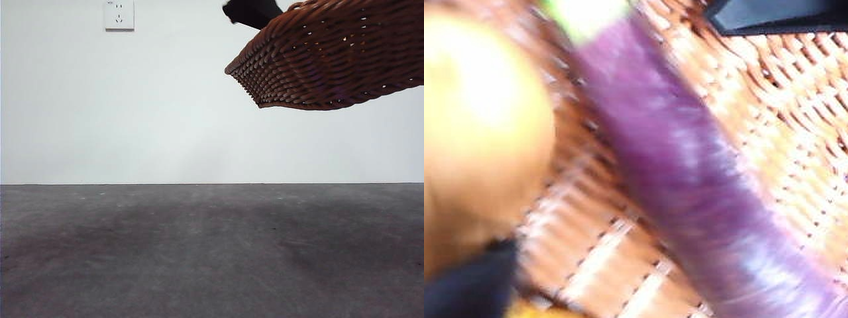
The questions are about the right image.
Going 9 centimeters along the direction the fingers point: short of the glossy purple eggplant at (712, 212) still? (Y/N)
N
